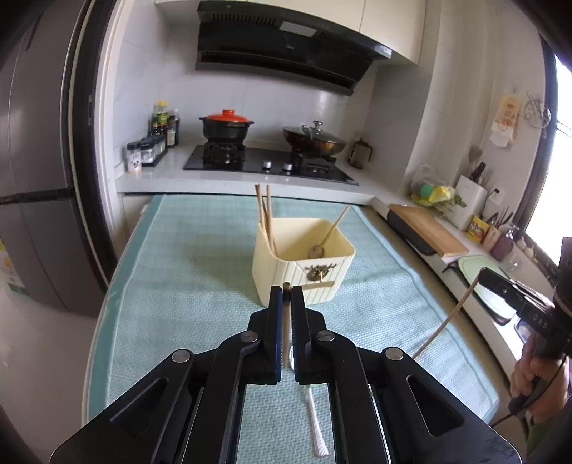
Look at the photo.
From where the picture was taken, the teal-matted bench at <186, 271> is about 42.9 centimetres away.
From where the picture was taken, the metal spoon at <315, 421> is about 23.0 centimetres away.
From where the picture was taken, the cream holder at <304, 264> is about 34.2 centimetres away.
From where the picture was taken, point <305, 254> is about 48.8 centimetres away.
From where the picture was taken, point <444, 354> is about 34.0 centimetres away.
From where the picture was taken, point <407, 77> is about 81.6 centimetres away.
